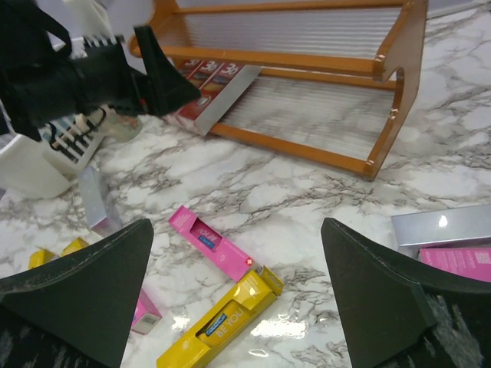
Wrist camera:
What gripper opening do I need for the pink toothpaste at (x=215, y=247), in cm? Roughly is fine. Leave out the unit.
4
Can you estimate how far the pink toothpaste at (x=215, y=247) is from the yellow carton at (x=255, y=293), in cm? Roughly is fine. Leave out the unit.
9
Between the silver box at (x=464, y=226) and the pink toothpaste at (x=215, y=247), which is further from where the shot was taken?
pink toothpaste
Camera-to-pink-and-silver carton at (x=147, y=316) range, in cm? Roughly is fine. Leave out the unit.
40
Quick check: how far is the pink-and-silver carton at (x=147, y=316) from the silver box at (x=464, y=226), in cm? Roughly is fine. Leave out the unit.
40
